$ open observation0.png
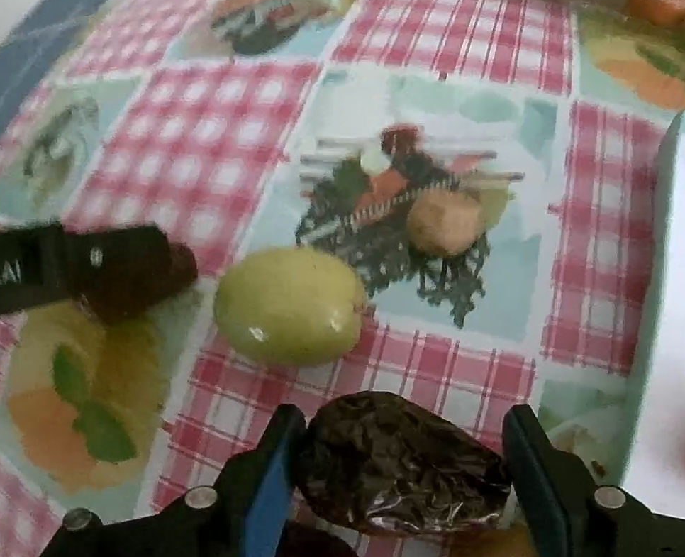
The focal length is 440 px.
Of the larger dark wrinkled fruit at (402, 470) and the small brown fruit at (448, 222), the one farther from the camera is the small brown fruit.
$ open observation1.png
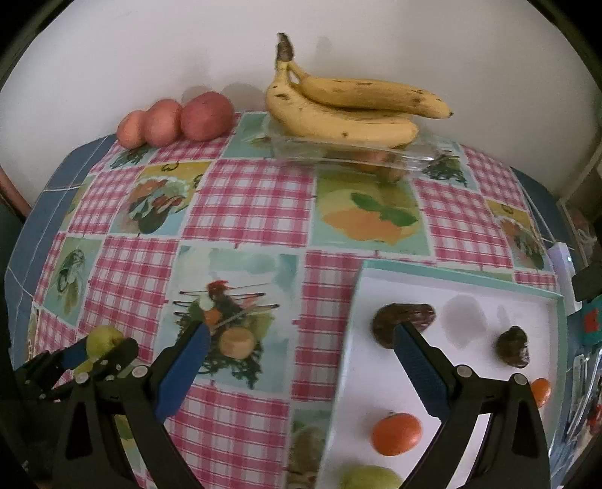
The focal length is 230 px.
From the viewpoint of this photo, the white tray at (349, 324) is 0.142 m away.
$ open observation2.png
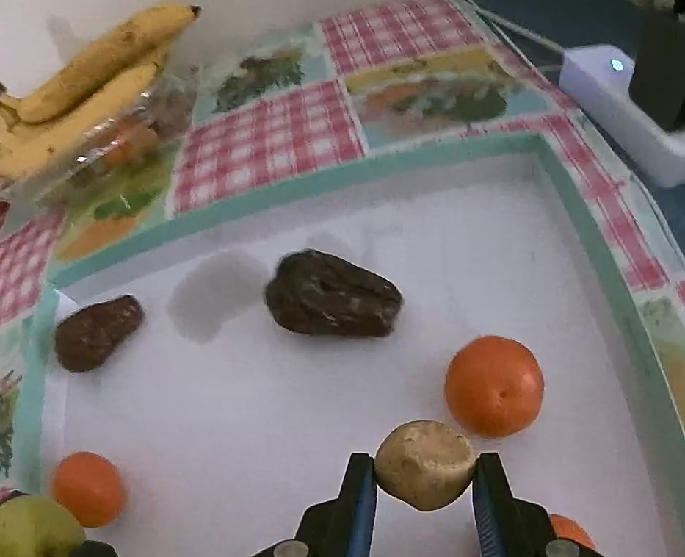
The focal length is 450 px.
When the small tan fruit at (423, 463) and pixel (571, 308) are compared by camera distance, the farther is pixel (571, 308).
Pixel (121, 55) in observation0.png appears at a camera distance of 0.266 m.
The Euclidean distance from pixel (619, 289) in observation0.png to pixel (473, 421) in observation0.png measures 0.074 m.
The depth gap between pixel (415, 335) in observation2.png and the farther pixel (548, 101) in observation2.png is 0.059 m.
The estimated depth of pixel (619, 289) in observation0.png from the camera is 0.139 m.
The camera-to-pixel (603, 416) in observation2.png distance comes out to 0.148 m.
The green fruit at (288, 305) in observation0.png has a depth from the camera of 0.125 m.
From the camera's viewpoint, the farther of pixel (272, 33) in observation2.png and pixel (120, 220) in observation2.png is pixel (272, 33) in observation2.png.
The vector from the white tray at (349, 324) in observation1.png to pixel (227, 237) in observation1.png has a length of 0.132 m.
